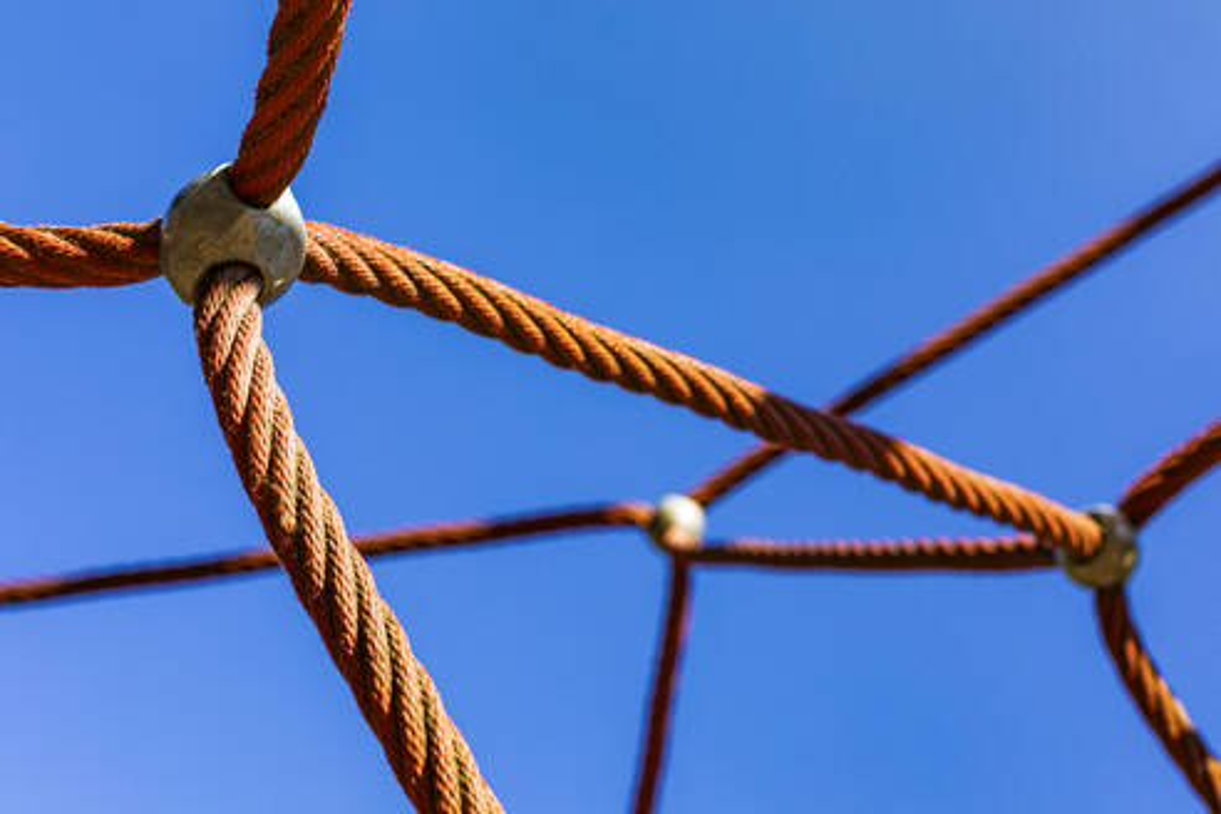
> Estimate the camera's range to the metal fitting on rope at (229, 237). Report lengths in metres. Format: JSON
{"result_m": 0.702}
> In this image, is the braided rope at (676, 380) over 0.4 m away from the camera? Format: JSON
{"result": true}
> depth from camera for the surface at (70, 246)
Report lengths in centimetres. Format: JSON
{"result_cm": 71.3}
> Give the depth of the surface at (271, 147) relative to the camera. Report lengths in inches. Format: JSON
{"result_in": 27.1}
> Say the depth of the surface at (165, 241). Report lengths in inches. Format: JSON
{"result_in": 27.9}
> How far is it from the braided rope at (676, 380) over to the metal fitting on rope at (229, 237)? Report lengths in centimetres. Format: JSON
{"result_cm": 21.4}
